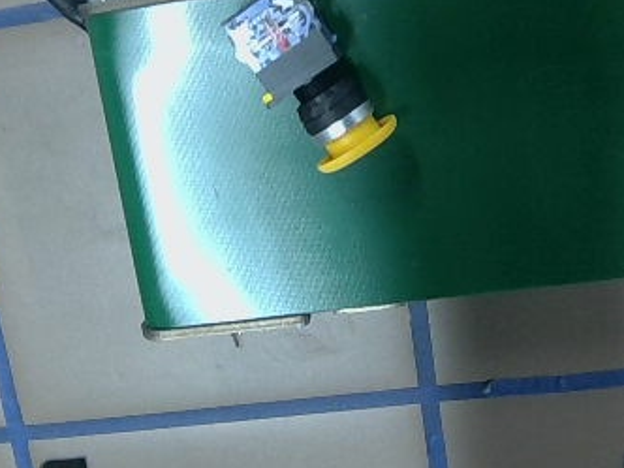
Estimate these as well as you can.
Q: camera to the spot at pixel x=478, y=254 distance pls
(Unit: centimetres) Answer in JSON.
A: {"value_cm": 39.2}
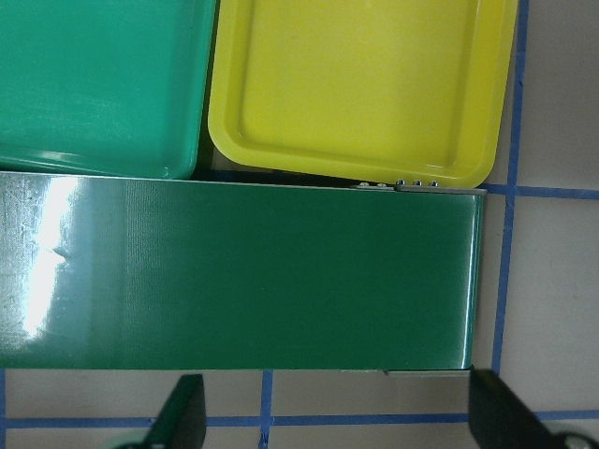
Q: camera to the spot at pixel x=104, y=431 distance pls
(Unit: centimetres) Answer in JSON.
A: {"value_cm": 41.0}
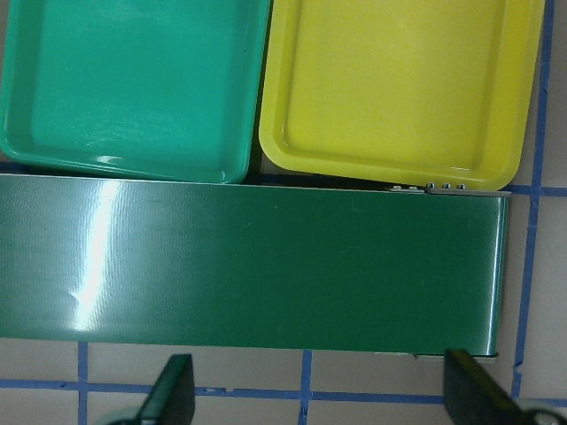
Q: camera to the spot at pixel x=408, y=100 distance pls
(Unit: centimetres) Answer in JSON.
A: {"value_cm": 43.1}
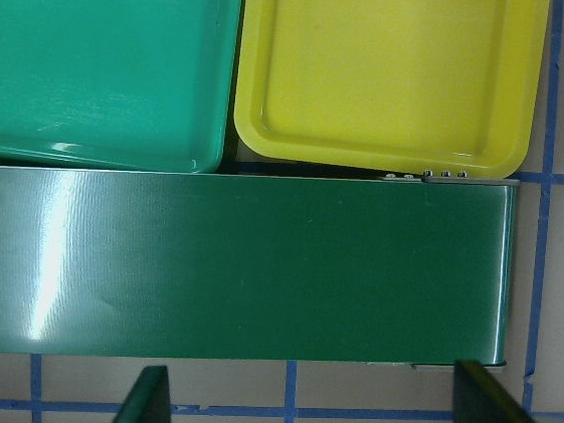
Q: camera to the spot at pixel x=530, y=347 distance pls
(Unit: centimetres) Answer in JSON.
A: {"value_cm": 46.5}
